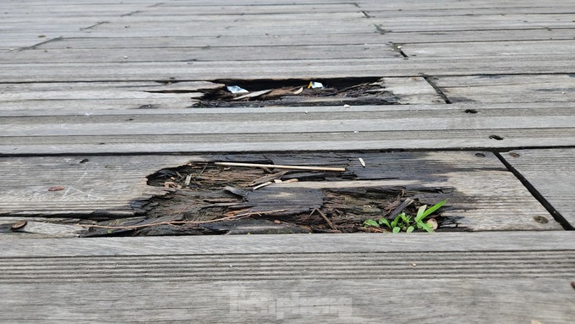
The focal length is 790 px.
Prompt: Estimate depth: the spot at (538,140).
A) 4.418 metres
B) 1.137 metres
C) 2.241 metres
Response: B)

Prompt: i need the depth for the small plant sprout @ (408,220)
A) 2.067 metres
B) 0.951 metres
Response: B)

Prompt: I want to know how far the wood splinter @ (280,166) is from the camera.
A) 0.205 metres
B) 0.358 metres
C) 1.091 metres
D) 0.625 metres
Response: C)

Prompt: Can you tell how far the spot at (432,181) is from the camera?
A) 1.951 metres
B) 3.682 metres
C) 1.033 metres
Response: C)

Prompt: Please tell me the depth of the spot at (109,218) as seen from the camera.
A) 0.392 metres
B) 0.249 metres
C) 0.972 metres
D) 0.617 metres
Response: C)

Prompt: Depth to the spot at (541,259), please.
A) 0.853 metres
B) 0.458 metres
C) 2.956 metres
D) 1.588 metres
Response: A)

